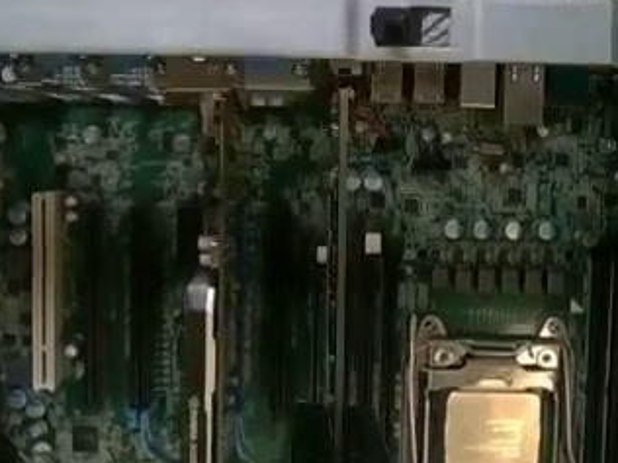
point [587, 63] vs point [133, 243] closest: Point [587, 63]
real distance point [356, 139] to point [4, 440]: 19.6 centimetres
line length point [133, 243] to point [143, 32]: 16.7 centimetres
